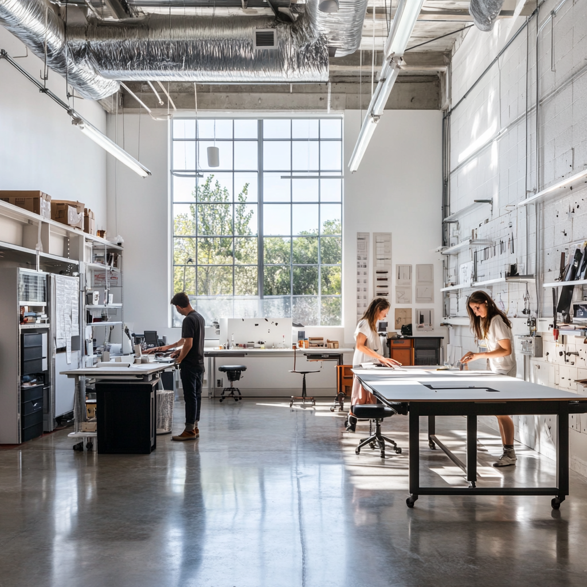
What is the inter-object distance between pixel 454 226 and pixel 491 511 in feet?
19.4

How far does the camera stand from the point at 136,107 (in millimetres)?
9766

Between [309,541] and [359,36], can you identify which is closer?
[309,541]

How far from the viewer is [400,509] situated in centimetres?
375

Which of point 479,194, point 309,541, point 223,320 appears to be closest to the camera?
point 309,541

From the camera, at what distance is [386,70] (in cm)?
487

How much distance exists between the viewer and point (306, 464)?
4.90m

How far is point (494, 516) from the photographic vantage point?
3.62 m

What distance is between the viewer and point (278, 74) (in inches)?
243

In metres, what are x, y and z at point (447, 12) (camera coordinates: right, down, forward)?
(2.00, -3.64, 7.09)

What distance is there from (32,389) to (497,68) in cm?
662

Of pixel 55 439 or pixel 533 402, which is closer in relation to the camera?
pixel 533 402

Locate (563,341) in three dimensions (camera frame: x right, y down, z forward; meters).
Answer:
(2.44, 0.44, 4.94)

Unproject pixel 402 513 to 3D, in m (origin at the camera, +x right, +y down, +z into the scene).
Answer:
(0.73, 1.47, 3.66)

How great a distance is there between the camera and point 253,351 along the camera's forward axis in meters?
8.98

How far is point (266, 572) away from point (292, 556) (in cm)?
22

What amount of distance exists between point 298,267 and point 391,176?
2.28 m

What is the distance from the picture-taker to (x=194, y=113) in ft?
31.9

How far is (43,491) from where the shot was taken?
4.15 metres

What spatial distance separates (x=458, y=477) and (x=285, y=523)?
172 centimetres

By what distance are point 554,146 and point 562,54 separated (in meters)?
0.83

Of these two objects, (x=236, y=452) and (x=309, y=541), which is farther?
(x=236, y=452)

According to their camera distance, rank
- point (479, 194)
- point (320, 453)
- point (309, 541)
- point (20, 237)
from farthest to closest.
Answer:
point (479, 194) > point (20, 237) > point (320, 453) > point (309, 541)
